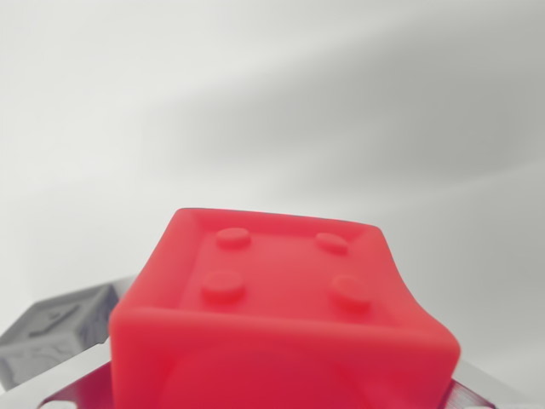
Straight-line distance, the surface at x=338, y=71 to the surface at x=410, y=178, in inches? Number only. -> 3.0
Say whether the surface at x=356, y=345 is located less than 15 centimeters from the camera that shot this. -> yes
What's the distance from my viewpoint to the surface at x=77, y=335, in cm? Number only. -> 22.9
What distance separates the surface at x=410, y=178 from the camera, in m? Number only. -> 0.255
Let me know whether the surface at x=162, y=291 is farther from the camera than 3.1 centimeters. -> yes
